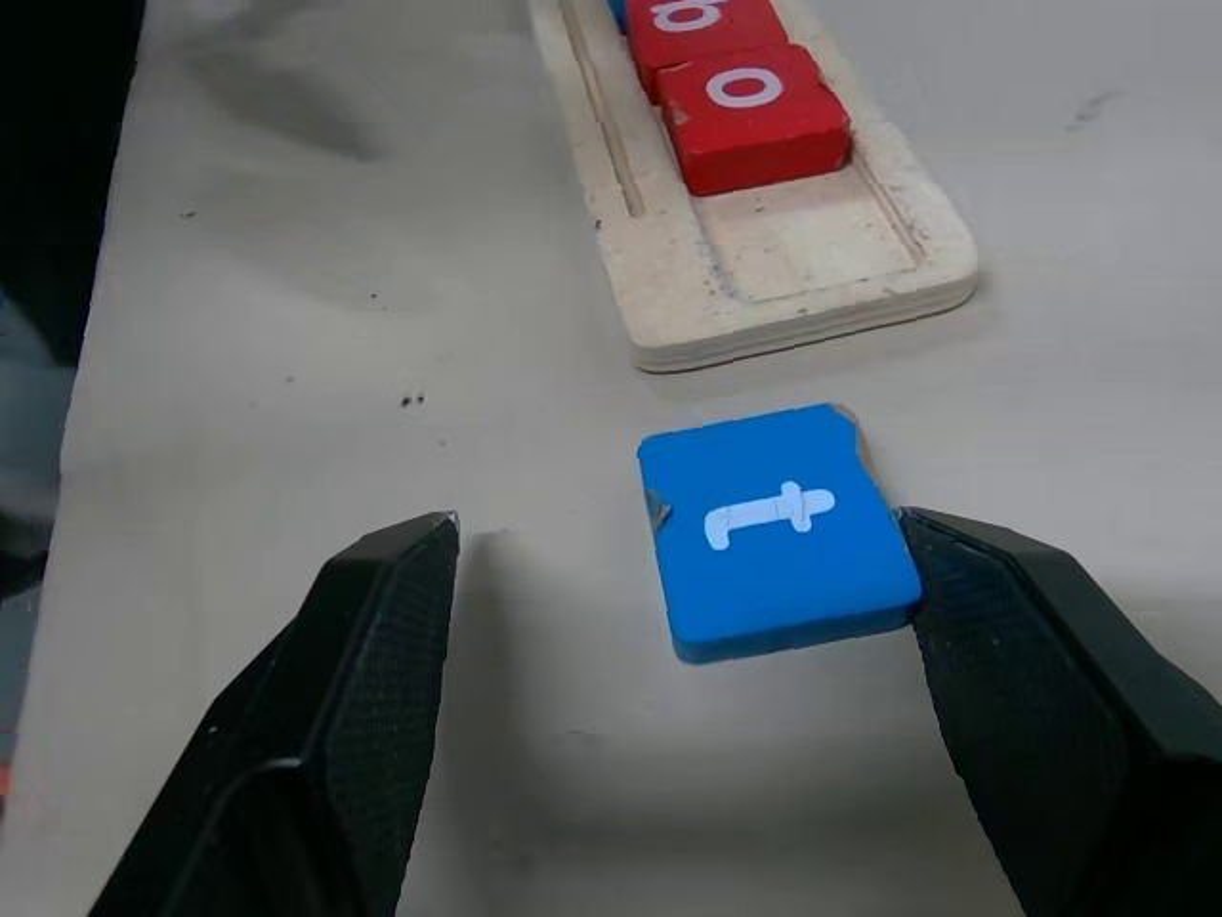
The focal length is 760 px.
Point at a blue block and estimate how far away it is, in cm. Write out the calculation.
Location: (783, 553)
Endpoints: (658, 554), (891, 510)
Apparent span = √((891 - 658)² + (554 - 510)²) = 237 px
Real span ≈ 3.0 cm
Distance from the camera = focal length · real span / apparent span = 760 · 3.0 / 237 = 9.6 cm
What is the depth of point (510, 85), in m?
0.174
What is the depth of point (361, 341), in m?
0.136
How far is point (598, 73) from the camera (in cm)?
16.3
